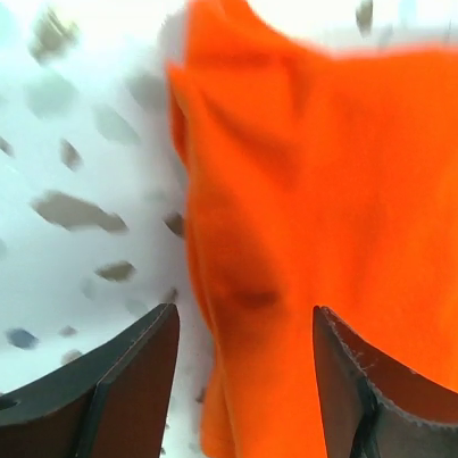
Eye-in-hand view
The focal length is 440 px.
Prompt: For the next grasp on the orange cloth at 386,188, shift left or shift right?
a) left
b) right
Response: b) right

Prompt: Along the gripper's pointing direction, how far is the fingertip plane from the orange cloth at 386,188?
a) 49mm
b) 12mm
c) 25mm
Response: a) 49mm

